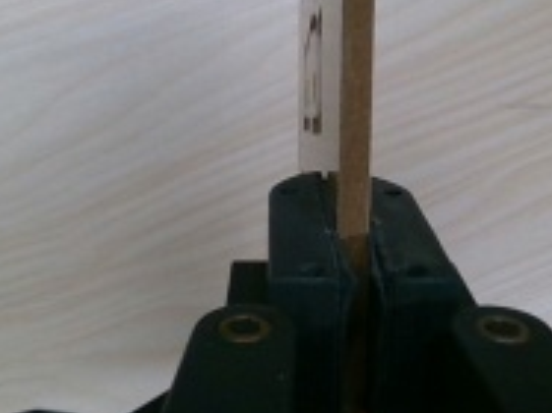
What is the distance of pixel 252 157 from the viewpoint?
0.285 metres

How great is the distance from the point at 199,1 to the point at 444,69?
117 mm

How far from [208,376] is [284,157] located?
0.735 feet

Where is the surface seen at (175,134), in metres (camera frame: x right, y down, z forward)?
(-0.044, -0.032, 0.283)

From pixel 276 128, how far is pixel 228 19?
54 millimetres

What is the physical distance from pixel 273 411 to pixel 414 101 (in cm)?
25.2

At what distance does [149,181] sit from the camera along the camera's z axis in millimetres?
280

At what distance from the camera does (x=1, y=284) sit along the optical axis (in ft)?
0.885

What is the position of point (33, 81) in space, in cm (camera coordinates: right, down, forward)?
(-10.5, -5.5, 27.8)

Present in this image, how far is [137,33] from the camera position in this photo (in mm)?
285

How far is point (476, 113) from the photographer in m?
0.298

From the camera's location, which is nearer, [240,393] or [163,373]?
[240,393]

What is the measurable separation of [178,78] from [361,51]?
214mm

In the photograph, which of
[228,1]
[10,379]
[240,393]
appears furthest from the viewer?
[228,1]

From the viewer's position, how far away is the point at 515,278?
0.294m

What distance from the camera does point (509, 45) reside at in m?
0.303

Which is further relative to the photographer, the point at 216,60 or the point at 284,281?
the point at 216,60

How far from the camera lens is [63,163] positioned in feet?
0.908

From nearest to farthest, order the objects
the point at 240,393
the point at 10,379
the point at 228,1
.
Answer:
the point at 240,393
the point at 10,379
the point at 228,1

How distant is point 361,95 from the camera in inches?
3.24

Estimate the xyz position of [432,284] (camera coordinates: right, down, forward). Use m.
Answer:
(0.019, 0.010, 0.080)

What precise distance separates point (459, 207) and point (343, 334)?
22.5 cm

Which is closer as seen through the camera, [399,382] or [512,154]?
[399,382]
